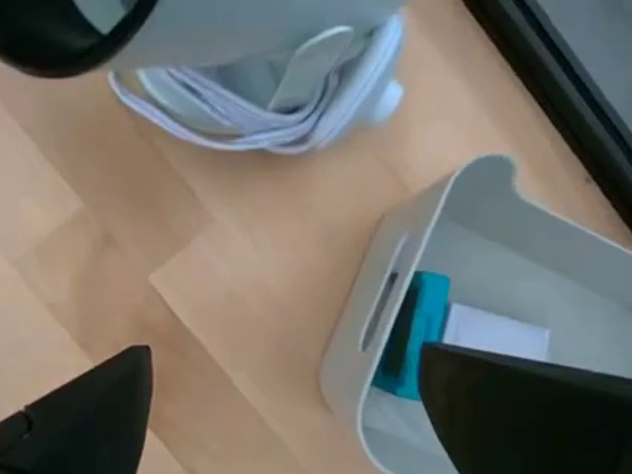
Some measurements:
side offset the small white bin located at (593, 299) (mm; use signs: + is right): 196
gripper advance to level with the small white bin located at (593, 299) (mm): 182
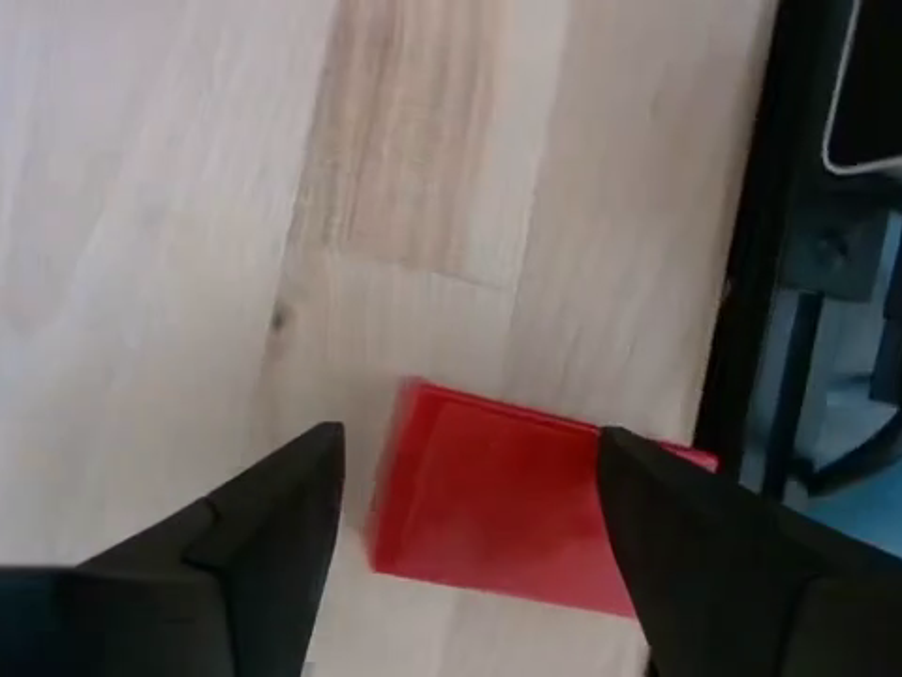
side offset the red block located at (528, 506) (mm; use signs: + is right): 11
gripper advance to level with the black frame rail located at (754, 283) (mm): 33
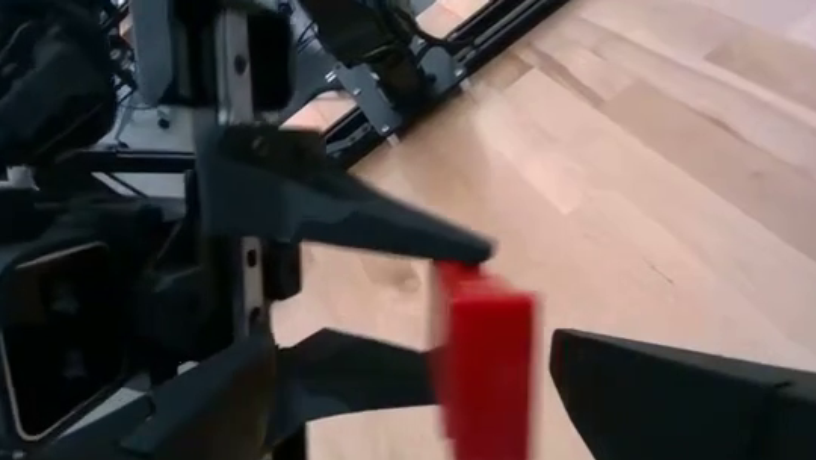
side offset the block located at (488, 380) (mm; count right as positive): 13
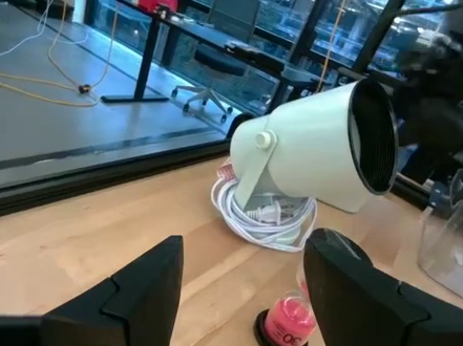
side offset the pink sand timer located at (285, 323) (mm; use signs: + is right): 46
